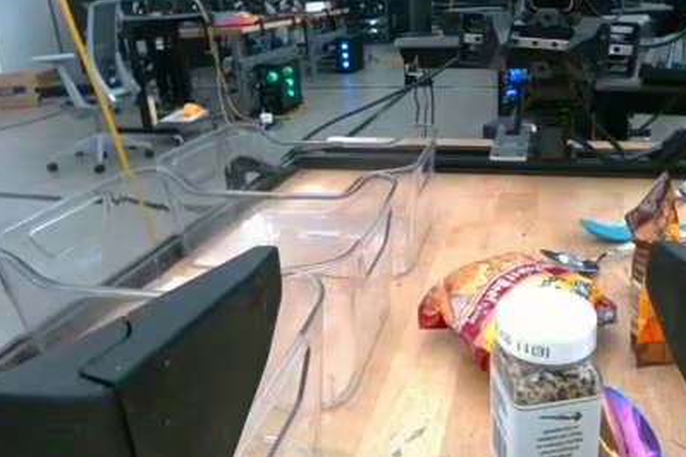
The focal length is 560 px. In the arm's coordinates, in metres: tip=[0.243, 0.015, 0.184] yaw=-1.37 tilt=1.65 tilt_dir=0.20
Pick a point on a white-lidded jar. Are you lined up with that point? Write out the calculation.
White-lidded jar: at (547, 380)
Spot straight below the gripper: below the picture
Error right in the picture ≈ 0.045 m
Error up in the picture ≈ 0.106 m
Picture right, in the arm's axes = (cos(yaw), sin(yaw)) = (cos(-1.37), sin(-1.37)) = (0.199, -0.980)
Picture up, in the arm's axes = (-sin(yaw), cos(yaw)) = (0.980, 0.199)
Move = error right × picture right + error up × picture up = 0.045 × (0.199, -0.980) + 0.106 × (0.980, 0.199) = (0.113, -0.023) m
Target = tip + move = (0.243, 0.015) + (0.113, -0.023) = (0.356, -0.008) m
Distance to move = √(0.113² + (-0.023)²) = 0.115 m
Lined up (within 0.02 m)? 0.115 ≥ 0.02, so no
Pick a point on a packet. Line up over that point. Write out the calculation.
Packet: at (463, 296)
Spot straight below the gripper: below the picture
Error right in the picture ≈ 0.022 m
Error up in the picture ≈ 0.269 m
Picture right, in the arm's axes = (cos(yaw), sin(yaw)) = (cos(-1.37), sin(-1.37)) = (0.199, -0.980)
Picture up, in the arm's axes = (-sin(yaw), cos(yaw)) = (0.980, 0.199)
Move = error right × picture right + error up × picture up = 0.022 × (0.199, -0.980) + 0.269 × (0.980, 0.199) = (0.268, 0.032) m
Target = tip + move = (0.243, 0.015) + (0.268, 0.032) = (0.511, 0.047) m
Distance to move = √(0.268² + 0.032²) = 0.270 m
Already lined up (within 0.02 m)? 0.270 ≥ 0.02, so no
